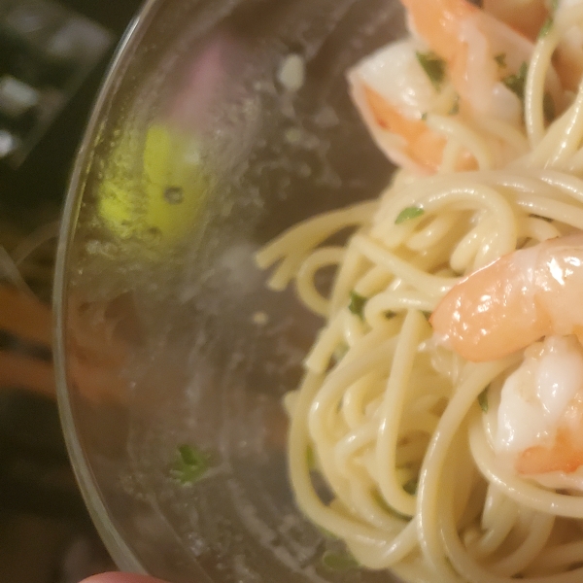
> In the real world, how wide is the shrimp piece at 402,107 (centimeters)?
That'd be about 2.0 centimeters.
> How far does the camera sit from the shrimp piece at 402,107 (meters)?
Estimated at 0.221 meters.
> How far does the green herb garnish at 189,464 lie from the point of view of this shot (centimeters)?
Approximately 21.9 centimeters.
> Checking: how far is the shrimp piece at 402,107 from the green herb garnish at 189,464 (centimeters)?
Around 8.8 centimeters.
